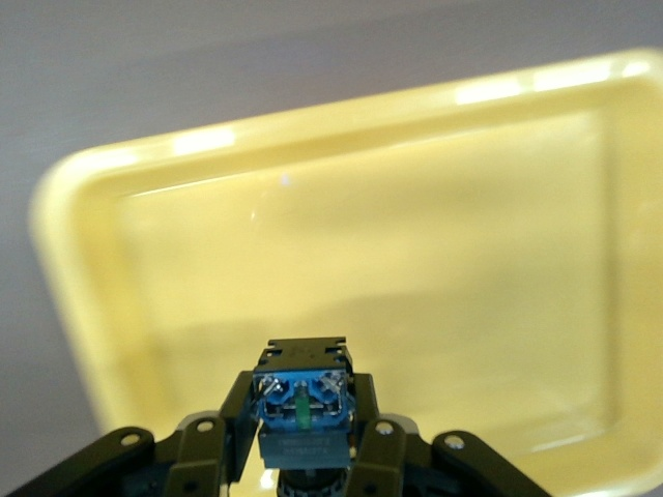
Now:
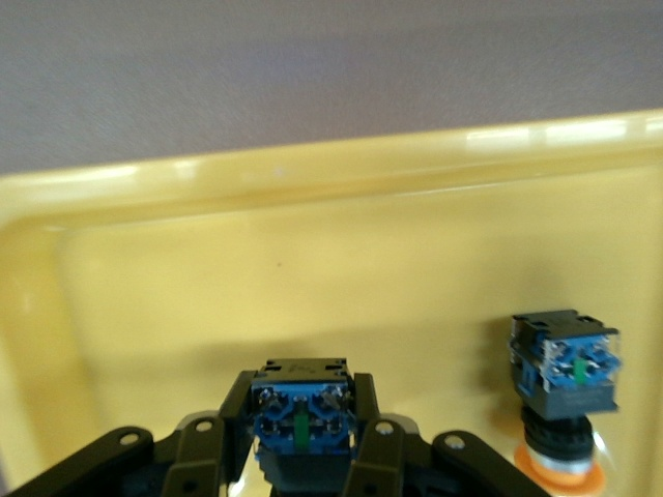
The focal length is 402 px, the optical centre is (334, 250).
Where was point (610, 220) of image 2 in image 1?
[560, 163]
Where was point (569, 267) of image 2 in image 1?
[529, 205]
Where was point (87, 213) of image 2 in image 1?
[140, 178]
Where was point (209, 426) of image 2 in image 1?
on the gripper
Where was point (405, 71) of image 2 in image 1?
[380, 53]
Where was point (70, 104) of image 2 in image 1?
[123, 96]
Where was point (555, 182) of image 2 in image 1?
[510, 135]
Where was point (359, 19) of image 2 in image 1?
[341, 15]
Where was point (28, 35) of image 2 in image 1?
[91, 47]
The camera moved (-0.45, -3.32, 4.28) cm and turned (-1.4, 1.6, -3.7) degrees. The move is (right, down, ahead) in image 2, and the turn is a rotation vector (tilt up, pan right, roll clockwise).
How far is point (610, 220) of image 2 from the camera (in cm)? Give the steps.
In image 1: (560, 163)
Lens distortion: small
With the camera's turn undone = (560, 163) rotated by (1.4, -1.6, 3.7) degrees = (552, 168)
Parallax in x = 552 - 610 = -58 px
Pixels from centre = 552 - 334 = 218 px
Depth = (focal length · move right - pixels from centre · move ahead) / parallax = (402 · (-0.45) - 218 · 4.28) / (-58) = (-180.9 - 933.04) / (-58) = -1113.94 / (-58) = 19.2 cm
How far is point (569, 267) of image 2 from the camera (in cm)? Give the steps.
In image 1: (529, 205)
Lens distortion: small
With the camera's turn undone = (529, 205) rotated by (1.4, -1.6, 3.7) degrees = (519, 208)
Parallax in y = 208 - 267 = -59 px
Pixels from centre = 208 - 250 = -42 px
Depth = (focal length · move down - pixels from centre · move ahead) / parallax = (402 · (-3.32) - (-42) · 4.28) / (-59) = (-1334.64 - (-179.76)) / (-59) = -1154.88 / (-59) = 19.6 cm
